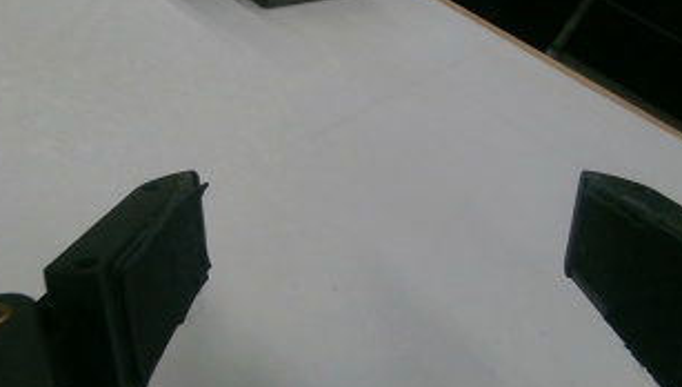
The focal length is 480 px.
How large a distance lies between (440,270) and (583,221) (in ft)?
0.299

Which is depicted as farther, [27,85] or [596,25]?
[596,25]

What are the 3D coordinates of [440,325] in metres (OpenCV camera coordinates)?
(0.034, 0.045, 0.165)

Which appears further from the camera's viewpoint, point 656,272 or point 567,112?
point 567,112

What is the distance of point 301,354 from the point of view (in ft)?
0.459

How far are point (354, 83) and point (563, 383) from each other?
17.9 centimetres

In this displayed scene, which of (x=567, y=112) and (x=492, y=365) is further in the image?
(x=567, y=112)

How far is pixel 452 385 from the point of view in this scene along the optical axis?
5.86 inches

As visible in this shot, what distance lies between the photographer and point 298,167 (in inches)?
7.88

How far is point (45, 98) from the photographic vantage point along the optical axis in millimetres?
180

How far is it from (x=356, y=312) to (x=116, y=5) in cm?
20.3

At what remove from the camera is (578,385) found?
0.545 ft

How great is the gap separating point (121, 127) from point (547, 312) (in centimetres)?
17.8

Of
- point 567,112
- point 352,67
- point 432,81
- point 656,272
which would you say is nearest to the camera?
point 656,272

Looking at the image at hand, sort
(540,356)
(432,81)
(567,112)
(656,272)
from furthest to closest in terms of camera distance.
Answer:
(567,112) > (432,81) > (540,356) > (656,272)

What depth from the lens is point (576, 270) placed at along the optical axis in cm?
10.3

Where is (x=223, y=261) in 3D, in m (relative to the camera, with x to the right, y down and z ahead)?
(-0.037, 0.021, 0.154)

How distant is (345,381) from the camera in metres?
0.138

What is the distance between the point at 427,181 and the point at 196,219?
0.487 ft

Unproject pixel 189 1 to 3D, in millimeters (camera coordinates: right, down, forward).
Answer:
(-87, -112, 278)

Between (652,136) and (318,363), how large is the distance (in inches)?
13.80

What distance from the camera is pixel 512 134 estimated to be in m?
0.292

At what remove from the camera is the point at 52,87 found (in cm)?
18.6
